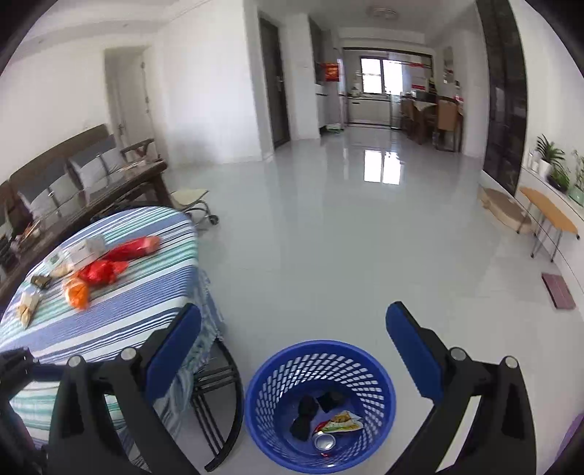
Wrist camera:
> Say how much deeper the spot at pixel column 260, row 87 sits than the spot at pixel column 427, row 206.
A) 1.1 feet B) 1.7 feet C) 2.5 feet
C) 2.5 feet
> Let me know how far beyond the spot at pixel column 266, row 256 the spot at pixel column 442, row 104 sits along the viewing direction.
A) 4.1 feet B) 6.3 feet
A) 4.1 feet
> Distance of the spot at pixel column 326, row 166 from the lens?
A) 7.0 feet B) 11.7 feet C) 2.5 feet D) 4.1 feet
A) 7.0 feet
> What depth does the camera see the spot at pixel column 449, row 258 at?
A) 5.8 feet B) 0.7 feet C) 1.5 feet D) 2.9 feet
D) 2.9 feet
